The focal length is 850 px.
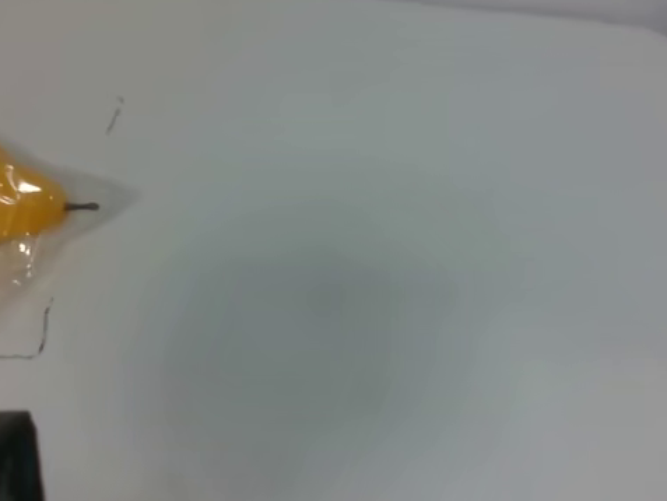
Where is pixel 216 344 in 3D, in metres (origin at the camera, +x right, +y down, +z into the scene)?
(-0.064, 0.052, 0.465)

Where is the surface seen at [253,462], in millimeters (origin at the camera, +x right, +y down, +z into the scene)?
(-39, 104, 420)

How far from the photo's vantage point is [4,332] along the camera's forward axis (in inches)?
18.04

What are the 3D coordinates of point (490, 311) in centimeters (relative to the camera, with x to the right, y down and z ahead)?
(9.2, 3.6, 49.9)

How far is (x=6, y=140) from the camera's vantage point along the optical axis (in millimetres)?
557

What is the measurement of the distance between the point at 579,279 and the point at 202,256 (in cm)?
23.0

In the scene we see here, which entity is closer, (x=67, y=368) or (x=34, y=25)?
(x=67, y=368)

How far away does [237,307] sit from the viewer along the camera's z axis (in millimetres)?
484

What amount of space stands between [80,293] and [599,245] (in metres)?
0.318

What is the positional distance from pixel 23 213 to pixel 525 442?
0.304 meters

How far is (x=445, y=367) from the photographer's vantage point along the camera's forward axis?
1.540 ft

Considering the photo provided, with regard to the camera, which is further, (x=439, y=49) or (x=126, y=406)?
(x=439, y=49)

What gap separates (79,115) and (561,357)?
0.351 metres

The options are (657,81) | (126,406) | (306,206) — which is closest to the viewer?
(126,406)

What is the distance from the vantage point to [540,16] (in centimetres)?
72.4

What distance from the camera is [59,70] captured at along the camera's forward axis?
0.610 m

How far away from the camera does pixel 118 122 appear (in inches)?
22.82

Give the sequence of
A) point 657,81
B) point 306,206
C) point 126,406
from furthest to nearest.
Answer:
1. point 657,81
2. point 306,206
3. point 126,406

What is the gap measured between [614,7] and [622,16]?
1.2cm

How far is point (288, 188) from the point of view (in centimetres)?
55.3

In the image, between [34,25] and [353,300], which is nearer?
[353,300]

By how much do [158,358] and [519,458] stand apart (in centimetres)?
19.5

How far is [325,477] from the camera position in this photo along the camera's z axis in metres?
0.419
